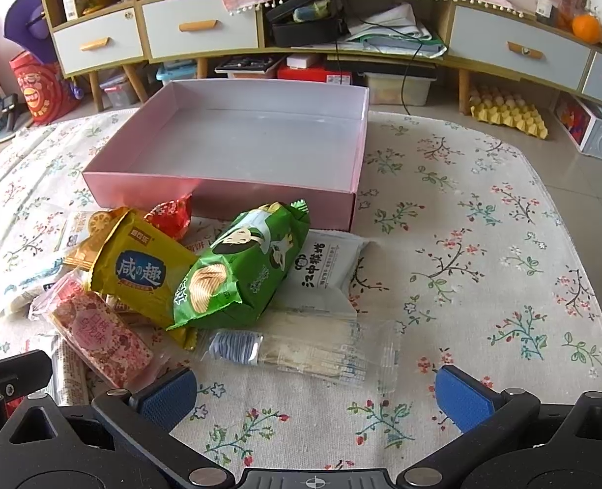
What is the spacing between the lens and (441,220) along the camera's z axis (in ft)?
1.01

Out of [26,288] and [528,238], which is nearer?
[26,288]

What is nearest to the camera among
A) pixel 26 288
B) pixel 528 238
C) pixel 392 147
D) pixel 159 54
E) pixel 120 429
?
pixel 120 429

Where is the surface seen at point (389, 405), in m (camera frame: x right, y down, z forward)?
(0.054, 0.097, 0.203)

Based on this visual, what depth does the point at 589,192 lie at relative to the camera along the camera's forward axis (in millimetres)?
856

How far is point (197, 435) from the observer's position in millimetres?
193

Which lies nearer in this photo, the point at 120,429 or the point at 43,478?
the point at 43,478

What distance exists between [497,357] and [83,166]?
46.9cm

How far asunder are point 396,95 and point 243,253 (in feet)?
3.42

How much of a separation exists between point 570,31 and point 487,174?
954 millimetres

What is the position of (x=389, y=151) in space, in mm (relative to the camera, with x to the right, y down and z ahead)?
(94, -102, 380)

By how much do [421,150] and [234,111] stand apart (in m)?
0.23

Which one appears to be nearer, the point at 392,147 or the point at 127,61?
the point at 392,147

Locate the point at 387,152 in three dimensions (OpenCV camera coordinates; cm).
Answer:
(9.1, -10.0, 37.8)

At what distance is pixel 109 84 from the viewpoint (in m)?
1.14

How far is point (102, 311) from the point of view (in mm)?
210

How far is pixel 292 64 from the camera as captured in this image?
104.5cm

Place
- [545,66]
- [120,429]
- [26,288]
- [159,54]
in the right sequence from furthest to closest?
[159,54] → [545,66] → [26,288] → [120,429]

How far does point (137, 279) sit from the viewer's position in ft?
0.71

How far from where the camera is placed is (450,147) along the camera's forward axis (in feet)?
1.27

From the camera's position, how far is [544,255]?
277mm

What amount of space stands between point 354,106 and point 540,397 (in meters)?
0.35

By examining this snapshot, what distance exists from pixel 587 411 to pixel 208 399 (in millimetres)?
203
